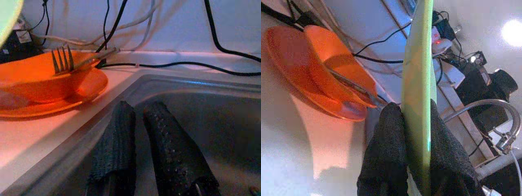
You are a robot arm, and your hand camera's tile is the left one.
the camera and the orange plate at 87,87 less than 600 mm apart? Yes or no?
Yes
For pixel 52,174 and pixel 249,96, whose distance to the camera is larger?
Pixel 249,96
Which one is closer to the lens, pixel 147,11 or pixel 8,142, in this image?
Pixel 8,142
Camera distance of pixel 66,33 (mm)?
Around 481 mm
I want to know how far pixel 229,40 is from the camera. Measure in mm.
Around 302 mm
